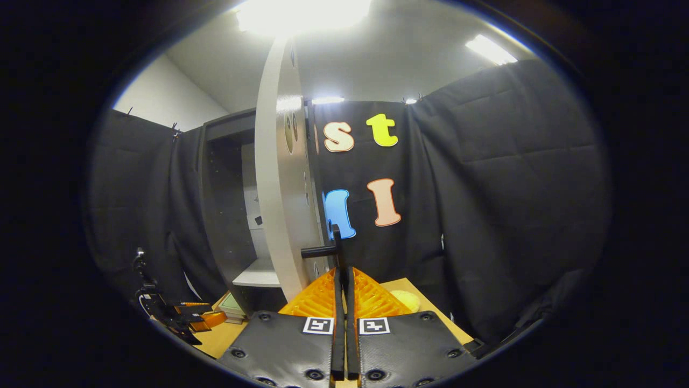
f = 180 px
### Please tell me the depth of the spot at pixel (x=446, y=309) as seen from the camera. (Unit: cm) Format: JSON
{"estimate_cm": 73.7}

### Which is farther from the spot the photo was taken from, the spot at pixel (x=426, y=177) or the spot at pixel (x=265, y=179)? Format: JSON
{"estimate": "spot at pixel (x=426, y=177)"}

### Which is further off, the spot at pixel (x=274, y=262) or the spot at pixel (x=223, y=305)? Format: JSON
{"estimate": "spot at pixel (x=223, y=305)"}

